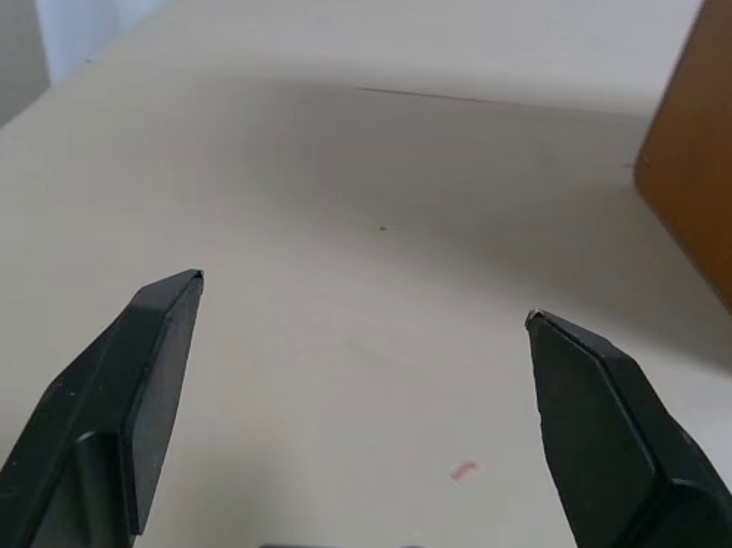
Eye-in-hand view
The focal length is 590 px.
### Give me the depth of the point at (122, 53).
~402 mm.

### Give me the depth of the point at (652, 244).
~261 mm.

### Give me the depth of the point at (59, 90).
~346 mm.

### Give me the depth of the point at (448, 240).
~250 mm.

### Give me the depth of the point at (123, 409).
~67 mm.

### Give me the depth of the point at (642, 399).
~80 mm.

